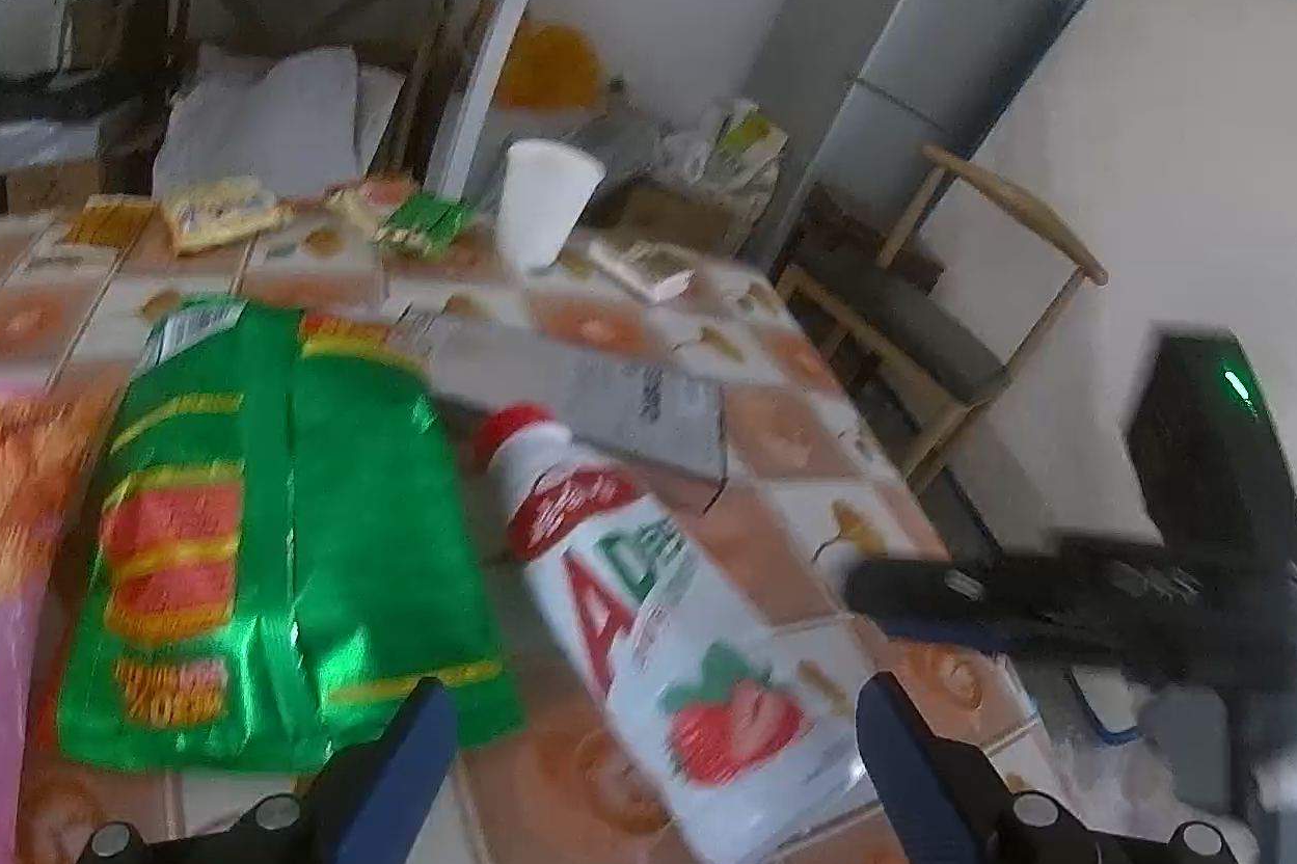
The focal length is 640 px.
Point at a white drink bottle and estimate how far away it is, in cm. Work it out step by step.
Location: (656, 631)
Endpoints: (576, 671), (723, 572)
Size in pixels = sqrt((723 - 576)^2 + (671 - 572)^2) = 177 px
Physical size: about 5.8 cm
Distance from the camera = focal length * physical size / size in pixels = 640 * 5.8 / 177 = 21.0 cm
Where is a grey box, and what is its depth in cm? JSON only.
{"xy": [594, 393], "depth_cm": 32.2}
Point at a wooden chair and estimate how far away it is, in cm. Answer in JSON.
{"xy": [919, 326], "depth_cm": 99.8}
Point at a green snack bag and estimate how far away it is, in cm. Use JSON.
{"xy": [282, 538], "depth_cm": 17.6}
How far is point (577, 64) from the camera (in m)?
1.44
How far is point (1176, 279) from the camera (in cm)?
99.2
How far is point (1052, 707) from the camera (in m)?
1.12
